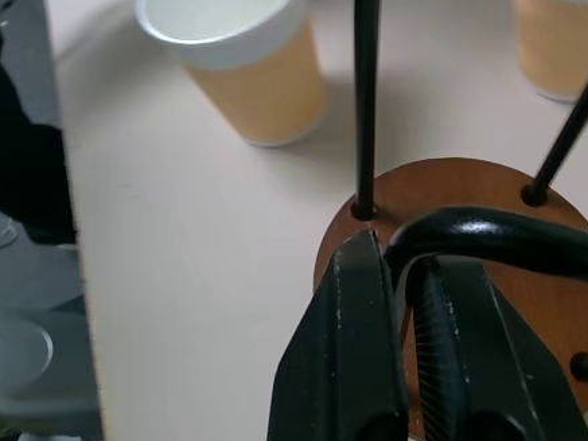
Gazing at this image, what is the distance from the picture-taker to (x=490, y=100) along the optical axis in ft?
0.870

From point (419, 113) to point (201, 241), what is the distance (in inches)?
5.08

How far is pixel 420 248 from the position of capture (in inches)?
3.07

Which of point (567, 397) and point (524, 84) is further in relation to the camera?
point (524, 84)

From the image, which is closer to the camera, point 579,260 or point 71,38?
point 579,260

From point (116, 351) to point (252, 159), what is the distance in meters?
0.114

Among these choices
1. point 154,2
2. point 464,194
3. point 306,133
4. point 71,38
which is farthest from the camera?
point 71,38

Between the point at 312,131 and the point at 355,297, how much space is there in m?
0.221

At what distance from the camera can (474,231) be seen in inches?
2.74

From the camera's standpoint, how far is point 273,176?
277 millimetres

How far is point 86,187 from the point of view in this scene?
0.307 meters

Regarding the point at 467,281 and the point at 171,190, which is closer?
the point at 467,281

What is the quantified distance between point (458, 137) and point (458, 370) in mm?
216

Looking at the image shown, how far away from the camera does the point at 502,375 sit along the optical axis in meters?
0.061

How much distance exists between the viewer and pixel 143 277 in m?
0.270

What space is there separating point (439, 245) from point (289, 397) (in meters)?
0.029

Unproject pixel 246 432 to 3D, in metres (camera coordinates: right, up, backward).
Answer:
(-0.019, -0.086, -0.224)

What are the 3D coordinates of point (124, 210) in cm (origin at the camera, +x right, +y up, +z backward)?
(-9.0, 0.6, -29.2)

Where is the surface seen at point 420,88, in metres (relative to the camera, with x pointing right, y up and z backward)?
(0.068, 0.071, -0.279)

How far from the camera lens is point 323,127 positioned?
11.18 inches

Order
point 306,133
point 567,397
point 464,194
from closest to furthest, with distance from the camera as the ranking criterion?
point 567,397, point 464,194, point 306,133

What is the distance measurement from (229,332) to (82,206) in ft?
0.389

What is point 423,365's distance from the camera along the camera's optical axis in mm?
81
